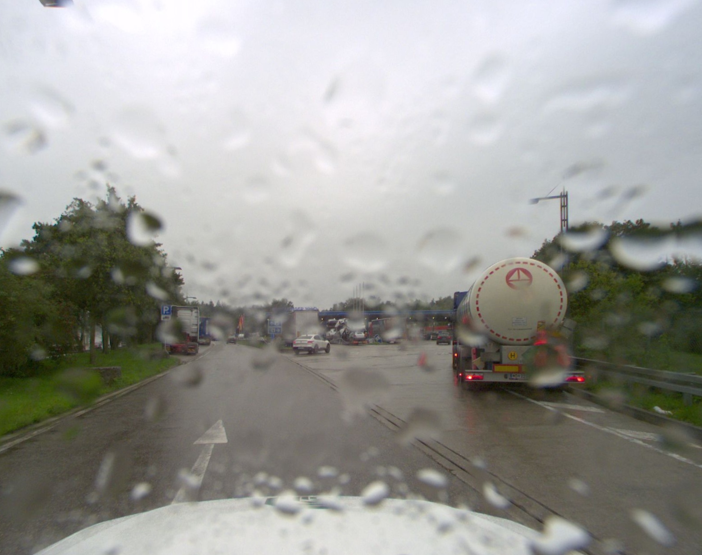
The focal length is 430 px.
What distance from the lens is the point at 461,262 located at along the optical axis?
10953 mm

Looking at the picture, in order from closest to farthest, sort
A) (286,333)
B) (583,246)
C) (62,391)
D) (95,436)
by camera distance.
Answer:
(95,436) < (62,391) < (583,246) < (286,333)

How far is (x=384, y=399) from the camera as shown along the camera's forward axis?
995 cm

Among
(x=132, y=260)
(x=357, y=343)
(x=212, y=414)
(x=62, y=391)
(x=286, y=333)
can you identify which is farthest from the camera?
(x=357, y=343)

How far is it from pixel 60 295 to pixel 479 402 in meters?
16.1

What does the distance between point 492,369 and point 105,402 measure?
31.1 feet

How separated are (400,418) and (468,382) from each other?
9.07 ft

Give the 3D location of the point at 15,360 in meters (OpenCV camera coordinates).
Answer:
(-4.69, 1.13, 5.41)

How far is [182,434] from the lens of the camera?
6239mm

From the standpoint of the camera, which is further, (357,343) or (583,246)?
(357,343)

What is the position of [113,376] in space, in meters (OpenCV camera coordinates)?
(-7.04, 2.86, 11.73)

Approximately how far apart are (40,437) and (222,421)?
9.37 feet

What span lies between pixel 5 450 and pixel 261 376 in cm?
1103

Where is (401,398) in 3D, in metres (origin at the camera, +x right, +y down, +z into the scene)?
(1.16, 2.86, 10.28)

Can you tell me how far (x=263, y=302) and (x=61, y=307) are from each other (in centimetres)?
3194

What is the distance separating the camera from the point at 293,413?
8.02 metres

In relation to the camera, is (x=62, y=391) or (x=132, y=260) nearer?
(x=62, y=391)

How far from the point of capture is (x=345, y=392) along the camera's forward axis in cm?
1120

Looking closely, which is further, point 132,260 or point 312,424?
point 132,260

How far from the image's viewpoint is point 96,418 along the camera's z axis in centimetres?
739

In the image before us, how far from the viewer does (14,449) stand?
16.8ft

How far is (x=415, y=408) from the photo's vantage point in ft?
28.6

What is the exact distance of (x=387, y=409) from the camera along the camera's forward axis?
345 inches
